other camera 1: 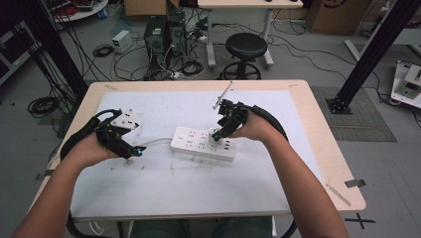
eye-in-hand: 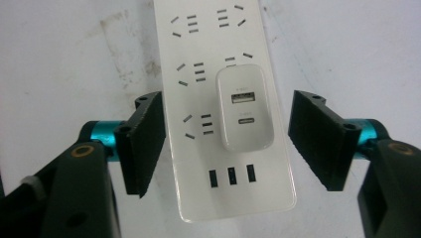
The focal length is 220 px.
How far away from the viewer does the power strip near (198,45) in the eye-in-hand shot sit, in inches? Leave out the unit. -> 6.8
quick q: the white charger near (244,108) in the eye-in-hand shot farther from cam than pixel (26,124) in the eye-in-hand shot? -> Nope.
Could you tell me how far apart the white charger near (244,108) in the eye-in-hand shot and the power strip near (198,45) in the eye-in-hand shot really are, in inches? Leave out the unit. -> 3.3
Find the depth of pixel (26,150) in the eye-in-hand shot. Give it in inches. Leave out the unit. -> 8.1
